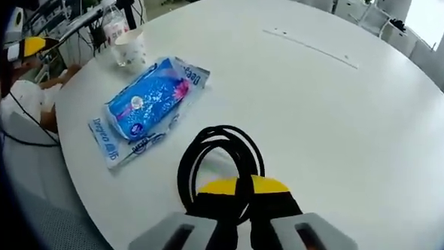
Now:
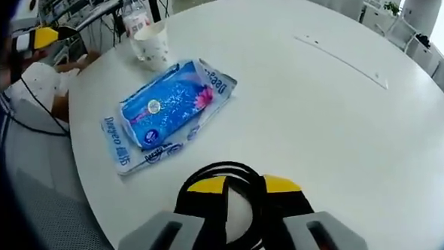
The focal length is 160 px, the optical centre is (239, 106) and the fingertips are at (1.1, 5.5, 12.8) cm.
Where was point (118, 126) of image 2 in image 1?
[105, 126]
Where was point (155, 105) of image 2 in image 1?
[137, 100]
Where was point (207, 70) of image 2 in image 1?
[183, 66]
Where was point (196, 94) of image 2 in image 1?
[174, 87]
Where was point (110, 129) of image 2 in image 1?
[98, 128]
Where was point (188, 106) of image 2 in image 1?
[167, 99]
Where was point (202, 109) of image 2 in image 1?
[180, 100]
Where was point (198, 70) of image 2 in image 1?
[174, 65]
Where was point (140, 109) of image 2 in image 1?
[124, 105]
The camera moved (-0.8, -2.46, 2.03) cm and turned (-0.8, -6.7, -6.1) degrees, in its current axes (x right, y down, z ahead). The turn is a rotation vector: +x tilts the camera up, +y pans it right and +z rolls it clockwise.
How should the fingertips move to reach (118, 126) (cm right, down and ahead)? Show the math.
Match in image 1: (105, 126)
Lens distortion: too large to triangulate
Depth: about 19.0 cm
Right of the camera: about -18.4 cm
Down from the camera: about 3.2 cm
From the fingertips = (right, down, depth) - fingertips = (-18.4, 3.2, 19.0) - (1.1, 5.5, 12.8) = (-19.5, -2.3, 6.2) cm
Is that point where the fingertips would close? no
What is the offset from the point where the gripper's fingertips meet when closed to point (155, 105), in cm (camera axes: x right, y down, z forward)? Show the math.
Match in image 1: (137, 100)
Lens distortion: too large to triangulate
Depth: about 20.0 cm
Right of the camera: about -11.7 cm
Down from the camera: about -0.1 cm
From the fingertips = (right, down, depth) - fingertips = (-11.7, -0.1, 20.0) - (1.1, 5.5, 12.8) = (-12.8, -5.6, 7.2) cm
Is that point where the fingertips would close? no
